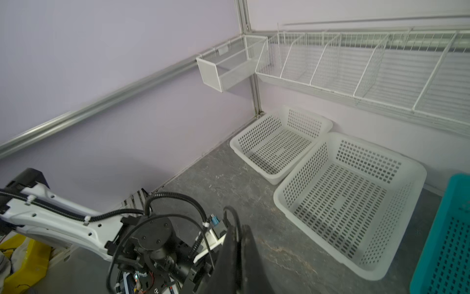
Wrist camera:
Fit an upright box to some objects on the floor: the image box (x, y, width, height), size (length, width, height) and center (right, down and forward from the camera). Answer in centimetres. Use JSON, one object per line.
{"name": "white plastic basket", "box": [274, 133, 152, 147], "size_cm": [35.2, 26.5, 10.8], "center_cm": [31.7, 13.1, 48.6]}

